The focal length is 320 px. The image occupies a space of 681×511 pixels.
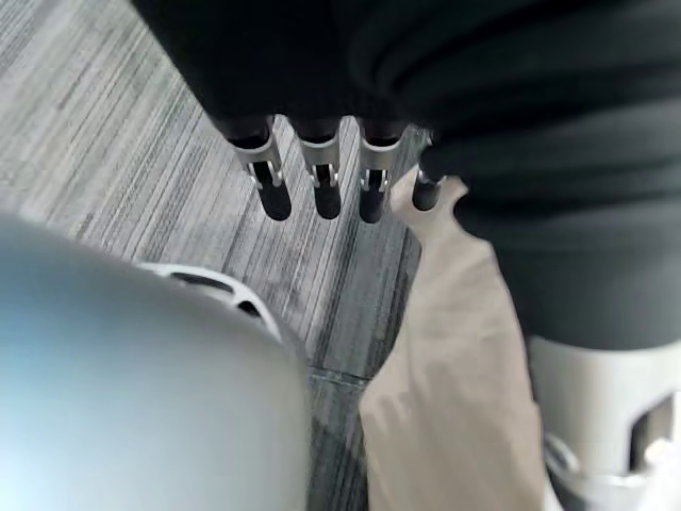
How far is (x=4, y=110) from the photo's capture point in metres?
0.533

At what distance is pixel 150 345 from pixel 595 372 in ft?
0.476

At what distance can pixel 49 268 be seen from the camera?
12.4 cm

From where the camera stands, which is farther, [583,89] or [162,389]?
[162,389]

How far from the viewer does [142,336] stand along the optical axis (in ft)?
0.422

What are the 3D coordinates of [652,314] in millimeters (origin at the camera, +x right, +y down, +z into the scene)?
(55, 9, 58)

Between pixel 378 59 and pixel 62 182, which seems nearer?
pixel 378 59

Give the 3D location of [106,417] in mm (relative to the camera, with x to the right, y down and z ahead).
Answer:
(-82, 52, 109)

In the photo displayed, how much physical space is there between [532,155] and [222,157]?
0.650 meters

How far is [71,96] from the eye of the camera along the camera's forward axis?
0.568 m

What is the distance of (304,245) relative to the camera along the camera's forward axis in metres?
0.605

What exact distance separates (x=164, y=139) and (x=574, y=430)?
27.69 inches

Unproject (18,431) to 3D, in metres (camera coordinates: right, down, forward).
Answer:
(-0.100, 0.050, 0.095)

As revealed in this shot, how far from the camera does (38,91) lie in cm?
55.5

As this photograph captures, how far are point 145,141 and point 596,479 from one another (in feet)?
2.360

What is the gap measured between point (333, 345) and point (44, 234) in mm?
471

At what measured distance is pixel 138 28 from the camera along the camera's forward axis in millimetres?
633

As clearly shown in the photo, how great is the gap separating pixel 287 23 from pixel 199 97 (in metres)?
0.036

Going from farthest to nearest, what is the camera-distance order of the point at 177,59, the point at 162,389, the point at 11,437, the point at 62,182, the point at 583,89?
the point at 62,182 → the point at 162,389 → the point at 11,437 → the point at 177,59 → the point at 583,89

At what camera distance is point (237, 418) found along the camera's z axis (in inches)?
5.64

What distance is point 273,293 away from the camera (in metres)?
0.570

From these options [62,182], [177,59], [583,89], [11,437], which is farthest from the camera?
[62,182]
